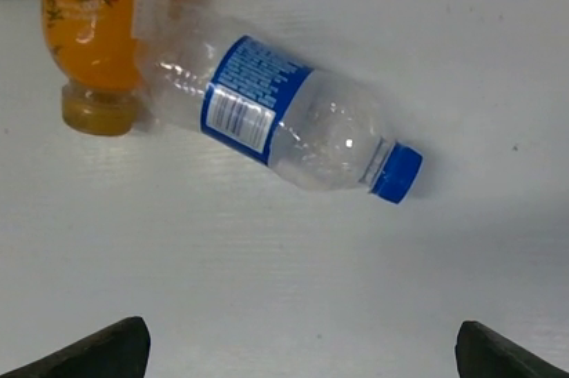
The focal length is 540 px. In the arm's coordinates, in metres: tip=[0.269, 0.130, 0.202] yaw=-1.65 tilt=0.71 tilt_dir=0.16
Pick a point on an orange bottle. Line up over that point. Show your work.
Orange bottle: at (102, 20)
Going straight down, the gripper lands at: (374, 239)
Error right in the picture ≈ -0.129 m
Error up in the picture ≈ 0.115 m
Picture right, in the arm's axes = (cos(yaw), sin(yaw)) = (cos(-1.65), sin(-1.65)) = (-0.079, -0.997)
Picture up, in the arm's axes = (-sin(yaw), cos(yaw)) = (0.997, -0.079)
Move = error right × picture right + error up × picture up = -0.129 × (-0.079, -0.997) + 0.115 × (0.997, -0.079) = (0.125, 0.120) m
New position = tip + move = (0.269, 0.130) + (0.125, 0.120) = (0.394, 0.250) m
Distance to move = √(0.125² + 0.120²) = 0.173 m
Lined up already (within 0.02 m)? 0.173 ≥ 0.02, so no
